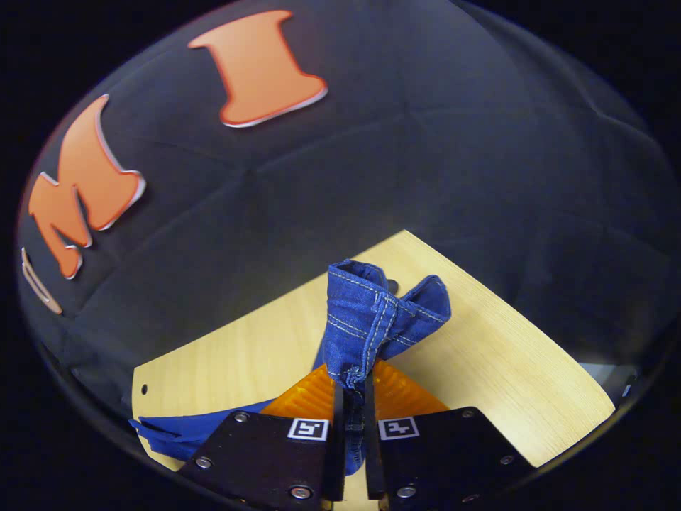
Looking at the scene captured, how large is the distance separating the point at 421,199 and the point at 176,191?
40.3 cm

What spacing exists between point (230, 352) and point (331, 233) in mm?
277

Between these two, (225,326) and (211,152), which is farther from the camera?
(225,326)

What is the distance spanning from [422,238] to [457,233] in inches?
2.86

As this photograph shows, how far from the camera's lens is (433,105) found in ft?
0.92

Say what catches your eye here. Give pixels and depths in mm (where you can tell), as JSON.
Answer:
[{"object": "jeans", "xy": [347, 341]}, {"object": "wooden table", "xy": [496, 369], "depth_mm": 150}]

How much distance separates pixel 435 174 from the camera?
1.155 feet

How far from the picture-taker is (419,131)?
1.012 feet

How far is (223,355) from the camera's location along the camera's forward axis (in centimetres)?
28.9

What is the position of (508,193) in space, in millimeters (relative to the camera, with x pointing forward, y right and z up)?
(330, 318, 137)

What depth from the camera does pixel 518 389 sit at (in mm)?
120

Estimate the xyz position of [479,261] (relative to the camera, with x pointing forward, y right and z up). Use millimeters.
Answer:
(430, 304, -13)

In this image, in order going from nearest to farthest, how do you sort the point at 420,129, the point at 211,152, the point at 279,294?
the point at 211,152 → the point at 420,129 → the point at 279,294

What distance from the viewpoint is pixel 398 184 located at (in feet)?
1.20

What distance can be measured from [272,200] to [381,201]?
0.18 m

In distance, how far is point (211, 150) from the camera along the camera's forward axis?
0.24 meters

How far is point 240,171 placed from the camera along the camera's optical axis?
0.903 ft

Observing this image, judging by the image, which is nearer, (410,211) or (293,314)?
(293,314)
